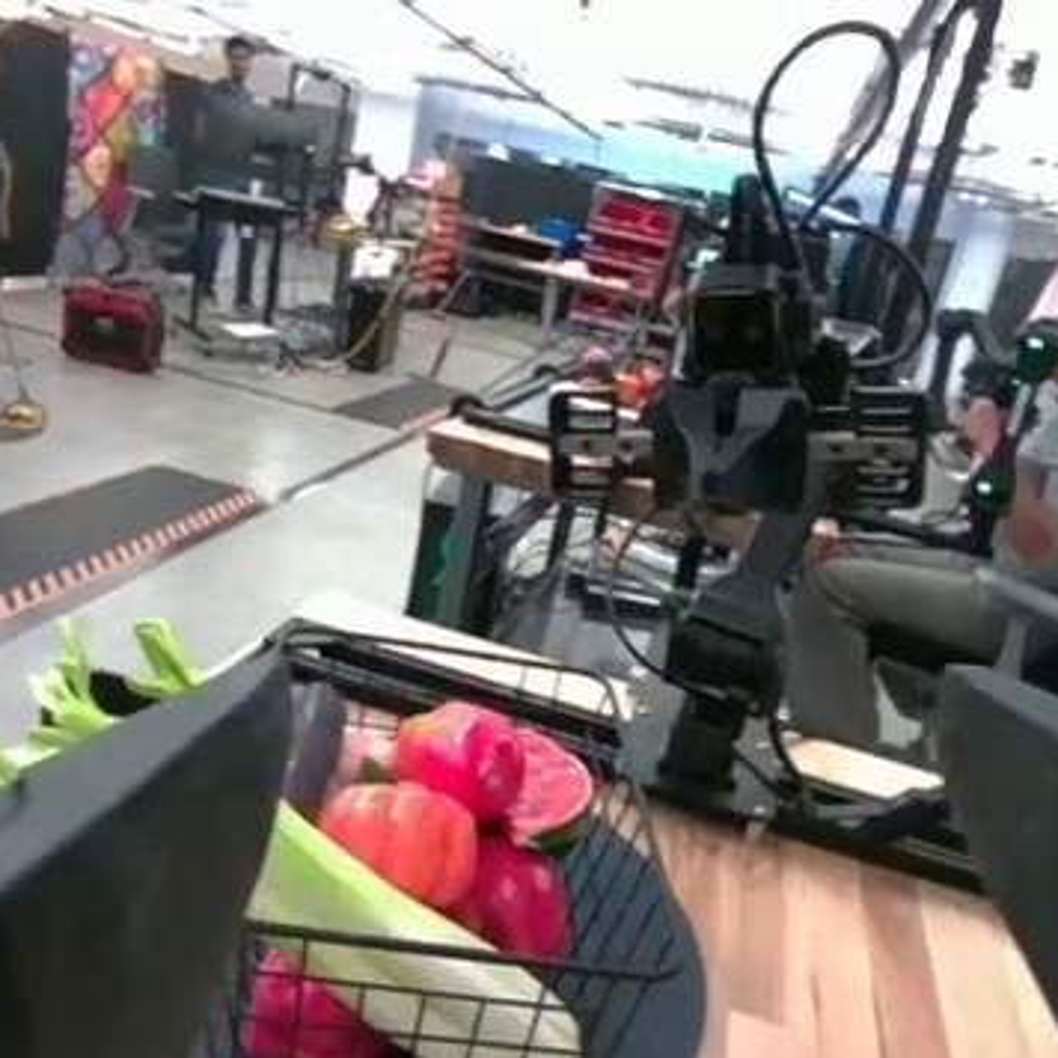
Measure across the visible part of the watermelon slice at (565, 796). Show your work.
Real span ~ 4.2 cm
Endpoints: (522, 790), (592, 800)
Span in the image = sqrt((592 - 522)**2 + (800 - 790)**2) = 71 px
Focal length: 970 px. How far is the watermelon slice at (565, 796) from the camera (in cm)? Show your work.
Depth = focal length * real span / span in the image = 970 * 4.2 / 71 = 57.4 cm
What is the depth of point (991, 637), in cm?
199.6
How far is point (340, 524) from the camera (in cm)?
366.6
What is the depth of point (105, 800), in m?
0.07
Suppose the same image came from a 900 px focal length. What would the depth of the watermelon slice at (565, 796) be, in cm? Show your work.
Depth = focal length * real span / span in the image = 900 * 4.2 / 71 = 53.2 cm
